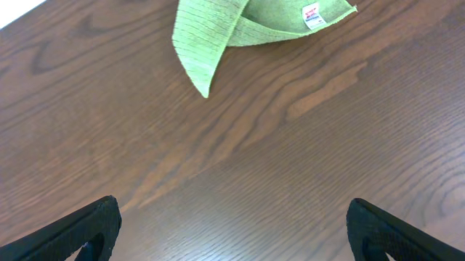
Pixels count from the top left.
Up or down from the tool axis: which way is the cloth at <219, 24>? up
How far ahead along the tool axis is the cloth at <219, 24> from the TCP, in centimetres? 24.9
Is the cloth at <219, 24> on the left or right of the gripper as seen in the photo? left
